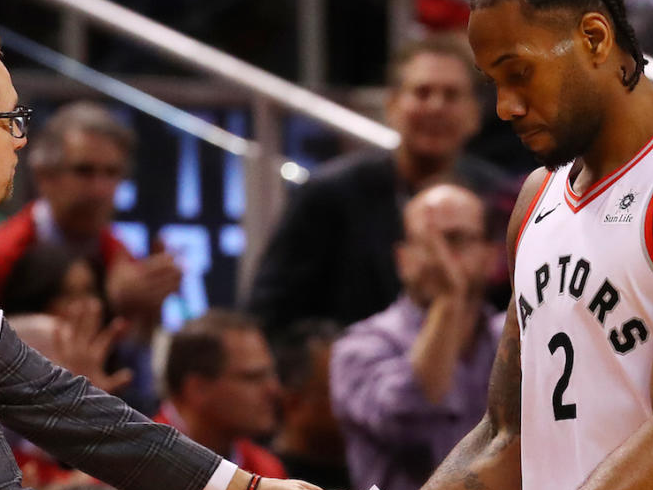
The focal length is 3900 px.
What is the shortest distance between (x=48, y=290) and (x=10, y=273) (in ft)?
0.48

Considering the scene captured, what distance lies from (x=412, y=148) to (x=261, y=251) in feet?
4.27

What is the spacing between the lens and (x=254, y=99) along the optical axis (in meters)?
16.4

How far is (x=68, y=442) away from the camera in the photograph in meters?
8.21

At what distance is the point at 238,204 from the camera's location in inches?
647

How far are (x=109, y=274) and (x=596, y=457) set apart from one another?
7294 millimetres

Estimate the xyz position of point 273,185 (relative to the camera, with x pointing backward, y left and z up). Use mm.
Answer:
(-16379, 223, 250)

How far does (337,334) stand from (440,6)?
118 inches

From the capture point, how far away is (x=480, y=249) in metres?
13.7

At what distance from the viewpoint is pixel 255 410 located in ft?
43.8

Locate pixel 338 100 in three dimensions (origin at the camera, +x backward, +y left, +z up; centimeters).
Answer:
(-1850, -6, 68)

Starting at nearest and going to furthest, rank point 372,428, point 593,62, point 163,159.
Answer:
1. point 593,62
2. point 372,428
3. point 163,159

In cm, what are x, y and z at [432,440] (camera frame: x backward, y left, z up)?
(-1318, -36, -66)

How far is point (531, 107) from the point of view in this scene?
7.47 m

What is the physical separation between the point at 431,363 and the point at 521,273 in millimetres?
5276

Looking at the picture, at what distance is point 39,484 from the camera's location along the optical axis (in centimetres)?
1228

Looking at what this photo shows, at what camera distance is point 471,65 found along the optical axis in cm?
1523

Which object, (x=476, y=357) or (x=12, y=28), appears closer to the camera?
(x=476, y=357)

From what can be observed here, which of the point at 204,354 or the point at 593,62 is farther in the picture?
the point at 204,354

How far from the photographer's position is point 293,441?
47.9 feet

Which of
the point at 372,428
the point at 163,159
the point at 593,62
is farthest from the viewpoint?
the point at 163,159

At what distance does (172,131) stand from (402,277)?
234 cm

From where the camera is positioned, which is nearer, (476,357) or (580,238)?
(580,238)
